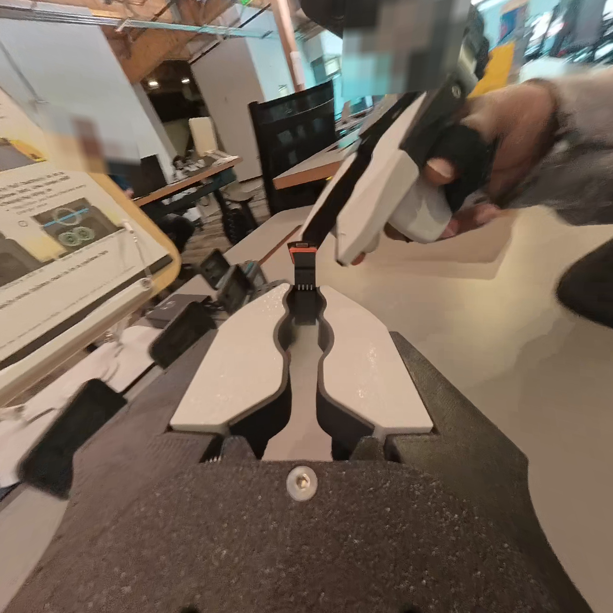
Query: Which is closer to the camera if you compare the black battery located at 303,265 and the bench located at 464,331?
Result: the black battery
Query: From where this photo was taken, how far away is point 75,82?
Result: ~353.1 cm
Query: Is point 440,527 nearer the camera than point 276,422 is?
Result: yes
